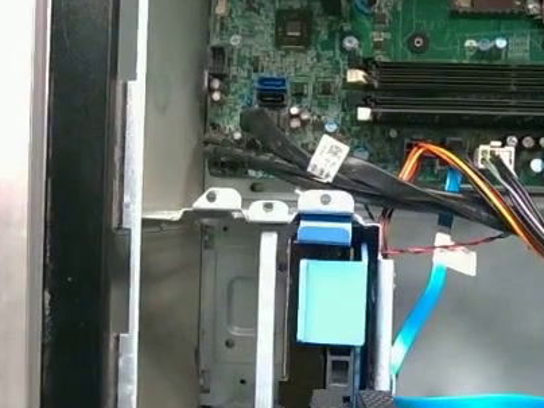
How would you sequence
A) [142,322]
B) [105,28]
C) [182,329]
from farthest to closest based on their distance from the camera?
[182,329] > [142,322] > [105,28]

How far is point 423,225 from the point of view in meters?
0.259

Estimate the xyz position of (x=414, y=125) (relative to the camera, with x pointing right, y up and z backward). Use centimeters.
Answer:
(8.0, 4.4, -29.7)

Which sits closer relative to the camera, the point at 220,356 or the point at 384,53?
the point at 384,53

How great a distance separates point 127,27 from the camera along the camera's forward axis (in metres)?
0.163

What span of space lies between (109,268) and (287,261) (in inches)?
2.14

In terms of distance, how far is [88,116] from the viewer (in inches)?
6.26

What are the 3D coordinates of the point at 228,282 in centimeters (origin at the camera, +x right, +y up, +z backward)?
(-2.6, -4.8, -32.9)

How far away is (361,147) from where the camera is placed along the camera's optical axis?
11.85 inches

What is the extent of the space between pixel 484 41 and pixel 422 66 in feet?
0.120

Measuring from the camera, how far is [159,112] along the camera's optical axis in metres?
0.248

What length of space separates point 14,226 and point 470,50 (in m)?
0.300

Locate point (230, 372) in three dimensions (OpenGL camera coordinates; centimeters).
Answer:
(-2.5, -10.3, -32.8)

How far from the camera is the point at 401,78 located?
29.2 centimetres

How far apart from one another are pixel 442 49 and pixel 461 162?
0.081 meters

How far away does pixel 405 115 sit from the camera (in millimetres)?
276

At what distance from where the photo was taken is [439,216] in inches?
10.04

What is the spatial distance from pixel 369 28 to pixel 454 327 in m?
0.183

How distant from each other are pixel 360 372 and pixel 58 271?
0.324 feet

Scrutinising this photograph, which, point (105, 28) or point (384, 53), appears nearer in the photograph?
point (105, 28)

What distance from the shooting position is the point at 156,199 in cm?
24.7

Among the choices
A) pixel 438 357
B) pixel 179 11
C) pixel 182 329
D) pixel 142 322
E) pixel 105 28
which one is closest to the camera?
pixel 105 28

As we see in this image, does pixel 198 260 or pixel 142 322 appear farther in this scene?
pixel 198 260
